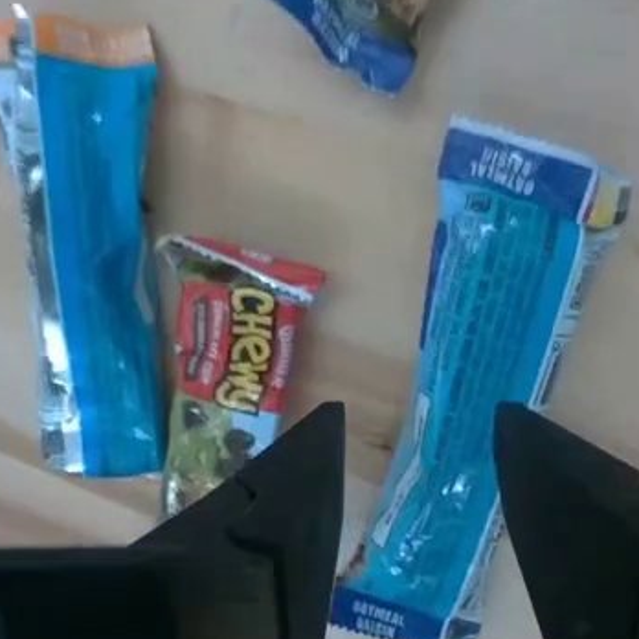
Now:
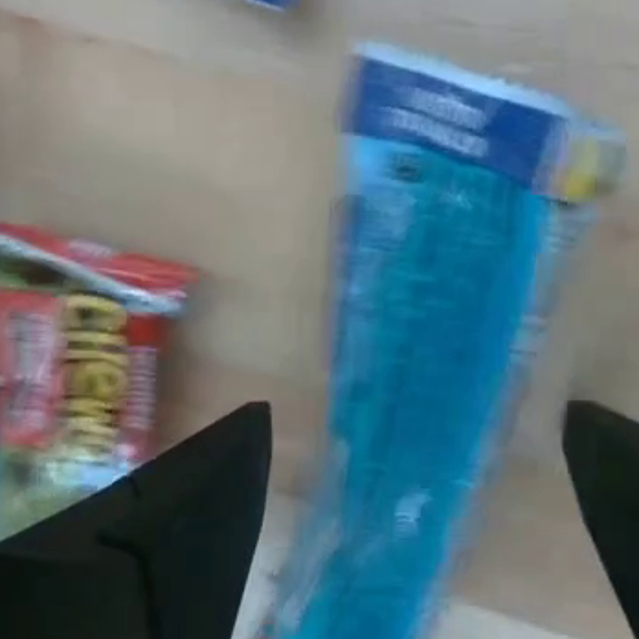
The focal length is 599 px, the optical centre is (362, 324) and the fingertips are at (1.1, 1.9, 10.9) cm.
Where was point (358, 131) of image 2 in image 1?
[446, 177]
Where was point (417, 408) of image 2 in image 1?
[479, 374]
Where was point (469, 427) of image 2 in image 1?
[517, 389]
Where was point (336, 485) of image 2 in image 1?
[419, 433]
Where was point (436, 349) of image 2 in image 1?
[495, 330]
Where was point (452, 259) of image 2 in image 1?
[508, 265]
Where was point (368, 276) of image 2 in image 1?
[447, 278]
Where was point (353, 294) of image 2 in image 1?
[438, 289]
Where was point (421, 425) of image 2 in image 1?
[481, 386]
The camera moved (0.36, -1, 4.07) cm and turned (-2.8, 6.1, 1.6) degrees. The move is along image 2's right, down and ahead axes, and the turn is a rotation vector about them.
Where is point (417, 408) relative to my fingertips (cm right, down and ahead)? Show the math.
Match in image 1: (479, 374)
Lens distortion: small
Without the rotation = (479, 374) rotated by (2.8, -6.1, -1.6) degrees = (415, 342)
Parallax in y = 342 − 408 = -66 px
Pixels from centre = 342 − 324 = 18 px
Depth = (focal length × move down − pixels from centre × move ahead) ÷ parallax = (599 × (-1) − 18 × 4.07) ÷ (-66) = (-599 − 73.26) ÷ (-66) = -672.26 ÷ (-66) = 10.2 cm
Right of the camera = (x − centre x) × depth ÷ focal length = (417 − 362) × 10.2 ÷ 599 = 0.9 cm
Down from the camera = (y − centre y) × depth ÷ focal length = (408 − 324) × 10.2 ÷ 599 = 1.4 cm
From the fingertips = (right, down, depth) − fingertips = (0.9, 1.4, 10.2) − (1.1, 1.9, 10.9) = (-0.2, -0.5, -0.7) cm
Between the fingers? yes
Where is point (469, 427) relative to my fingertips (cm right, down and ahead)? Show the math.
Match in image 1: (517, 389)
Lens distortion: small
Without the rotation = (517, 389) rotated by (2.8, -6.1, -1.6) degrees = (451, 355)
Parallax in y = 355 − 427 = -72 px
Pixels from centre = 355 − 324 = 31 px
Depth = (focal length × move down − pixels from centre × move ahead) ÷ parallax = (599 × (-1) − 31 × 4.07) ÷ (-72) = (-599 − 126.17) ÷ (-72) = -725.17 ÷ (-72) = 10.1 cm
Right of the camera = (x − centre x) × depth ÷ focal length = (469 − 362) × 10.1 ÷ 599 = 1.8 cm
Down from the camera = (y − centre y) × depth ÷ focal length = (427 − 324) × 10.1 ÷ 599 = 1.7 cm
From the fingertips = (right, down, depth) − fingertips = (1.8, 1.7, 10.1) − (1.1, 1.9, 10.9) = (0.7, -0.2, -0.8) cm
Between the fingers? yes
